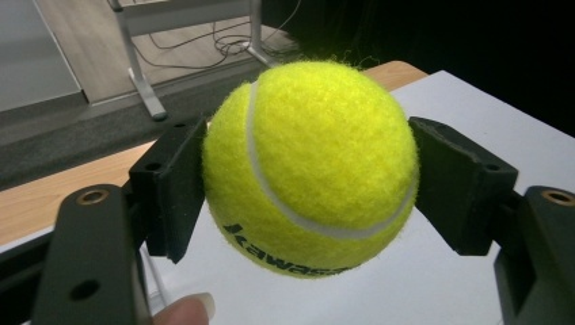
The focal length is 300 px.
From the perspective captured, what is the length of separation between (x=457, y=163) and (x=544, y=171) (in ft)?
1.41

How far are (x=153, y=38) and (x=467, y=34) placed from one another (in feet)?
6.47

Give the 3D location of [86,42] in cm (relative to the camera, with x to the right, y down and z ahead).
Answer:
(-139.9, -83.6, 202.7)

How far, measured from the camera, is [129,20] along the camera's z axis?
4.742 ft

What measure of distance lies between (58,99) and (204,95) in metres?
0.71

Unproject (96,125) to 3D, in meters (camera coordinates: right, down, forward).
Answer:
(-0.929, -0.183, 1.425)

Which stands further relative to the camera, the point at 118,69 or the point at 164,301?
the point at 118,69

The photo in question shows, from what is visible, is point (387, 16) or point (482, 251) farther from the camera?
point (387, 16)

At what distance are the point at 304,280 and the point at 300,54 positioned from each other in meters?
2.02

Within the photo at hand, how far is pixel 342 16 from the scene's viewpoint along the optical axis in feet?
5.41

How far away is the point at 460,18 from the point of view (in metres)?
1.16

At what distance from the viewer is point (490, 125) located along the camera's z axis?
0.46 meters

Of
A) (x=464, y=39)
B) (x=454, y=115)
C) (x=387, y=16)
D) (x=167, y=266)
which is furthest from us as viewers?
(x=387, y=16)

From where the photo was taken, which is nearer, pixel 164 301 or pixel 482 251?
pixel 482 251

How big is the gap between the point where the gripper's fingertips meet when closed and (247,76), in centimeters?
183.5

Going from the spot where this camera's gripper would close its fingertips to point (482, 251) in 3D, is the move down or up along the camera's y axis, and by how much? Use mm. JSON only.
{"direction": "down", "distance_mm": 30}

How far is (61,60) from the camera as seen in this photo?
139.6 centimetres

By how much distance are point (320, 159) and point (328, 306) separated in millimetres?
219

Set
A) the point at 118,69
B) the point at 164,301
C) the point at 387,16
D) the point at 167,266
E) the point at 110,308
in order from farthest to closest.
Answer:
the point at 118,69 > the point at 387,16 > the point at 167,266 > the point at 164,301 > the point at 110,308

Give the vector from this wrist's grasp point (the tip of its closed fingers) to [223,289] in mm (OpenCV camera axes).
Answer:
(-60, 113, 144)

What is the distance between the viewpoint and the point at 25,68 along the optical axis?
134.0 cm

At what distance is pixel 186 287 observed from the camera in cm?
25.1

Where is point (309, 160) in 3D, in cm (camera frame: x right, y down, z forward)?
(0.5, -0.1, 7.0)

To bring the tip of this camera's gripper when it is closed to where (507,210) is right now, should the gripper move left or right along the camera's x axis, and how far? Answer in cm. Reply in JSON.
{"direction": "right", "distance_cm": 5.3}

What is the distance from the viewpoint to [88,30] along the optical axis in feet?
7.11

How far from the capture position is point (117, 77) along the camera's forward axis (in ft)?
5.72

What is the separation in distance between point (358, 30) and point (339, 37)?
250 mm
